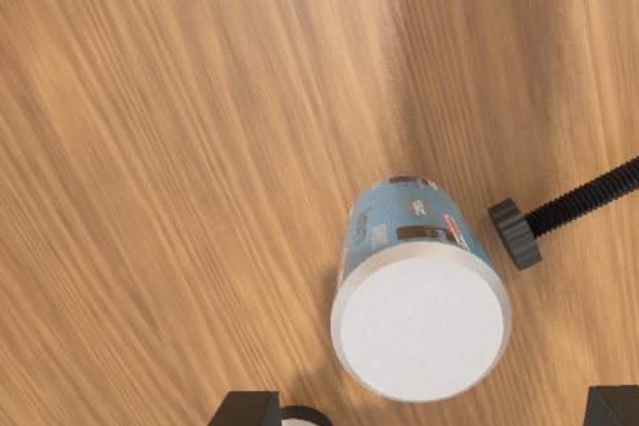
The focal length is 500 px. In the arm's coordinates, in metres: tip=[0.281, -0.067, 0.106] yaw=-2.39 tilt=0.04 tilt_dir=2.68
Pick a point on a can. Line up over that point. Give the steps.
Can: at (416, 295)
Spot straight below the gripper: (411, 284)
Offset right in the picture ≈ 0.002 m
Offset up in the picture ≈ -0.004 m
Picture right, in the arm's axes = (cos(yaw), sin(yaw)) = (cos(-2.39), sin(-2.39)) = (-0.731, -0.683)
Picture up, in the arm's axes = (-sin(yaw), cos(yaw)) = (0.683, -0.731)
Move = offset right × picture right + offset up × picture up = 0.002 × (-0.731, -0.683) + (-0.004) × (0.683, -0.731) = (-0.004, 0.002) m
Goal = tip + move = (0.281, -0.067) + (-0.004, 0.002) = (0.277, -0.065) m
Length of the move = √((-0.004)² + 0.002²) = 0.004 m
Lined up to begin with (within 0.02 m)? 0.004 < 0.02, so yes
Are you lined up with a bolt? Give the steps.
Bolt: at (579, 201)
Spot straight below the gripper: (411, 284)
Offset right in the picture ≈ 0.094 m
Offset up in the picture ≈ 0.002 m
Picture right, in the arm's axes = (cos(yaw), sin(yaw)) = (cos(-2.39), sin(-2.39)) = (-0.731, -0.683)
Picture up, in the arm's axes = (-sin(yaw), cos(yaw)) = (0.683, -0.731)
Move = offset right × picture right + offset up × picture up = 0.094 × (-0.731, -0.683) + 0.002 × (0.683, -0.731) = (-0.067, -0.066) m
Goal = tip + move = (0.281, -0.067) + (-0.067, -0.066) = (0.214, -0.133) m
Length of the move = √((-0.067)² + (-0.066)²) = 0.094 m
Lined up (within 0.02 m)? 0.094 ≥ 0.02, so no
